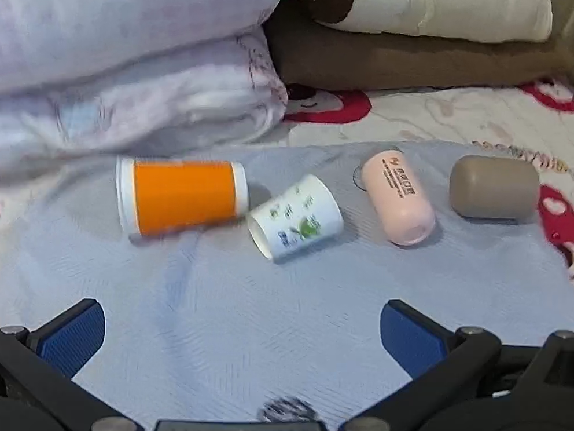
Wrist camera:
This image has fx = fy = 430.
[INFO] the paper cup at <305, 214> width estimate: 0.06 m
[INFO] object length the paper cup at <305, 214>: 0.09 m
